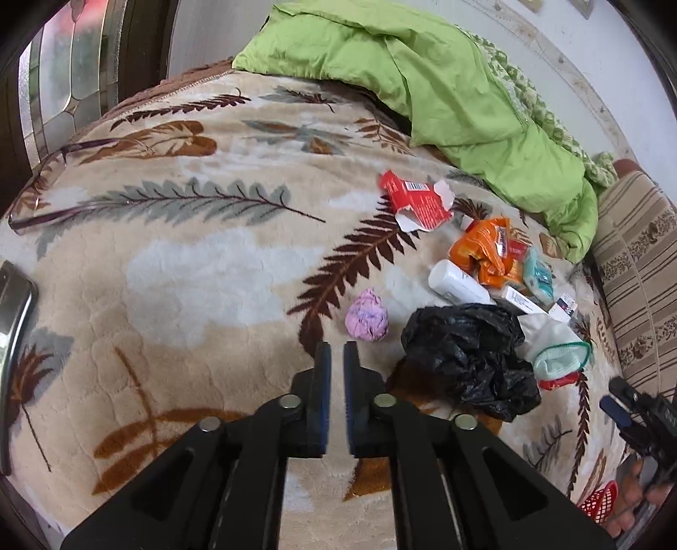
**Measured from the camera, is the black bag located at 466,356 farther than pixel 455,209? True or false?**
False

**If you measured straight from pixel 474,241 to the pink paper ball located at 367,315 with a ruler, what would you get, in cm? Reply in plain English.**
The vector from pixel 474,241 to the pink paper ball located at 367,315 has a length of 13.5 cm.

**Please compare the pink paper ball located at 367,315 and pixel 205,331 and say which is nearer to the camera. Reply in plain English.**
Comparing the pink paper ball located at 367,315 and pixel 205,331, the smaller distance from the camera belongs to pixel 205,331.

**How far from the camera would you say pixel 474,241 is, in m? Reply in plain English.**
Pixel 474,241 is at a depth of 0.221 m.

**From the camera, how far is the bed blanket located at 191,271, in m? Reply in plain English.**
The distance from the camera to the bed blanket located at 191,271 is 0.149 m.

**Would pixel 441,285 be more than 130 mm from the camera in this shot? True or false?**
True

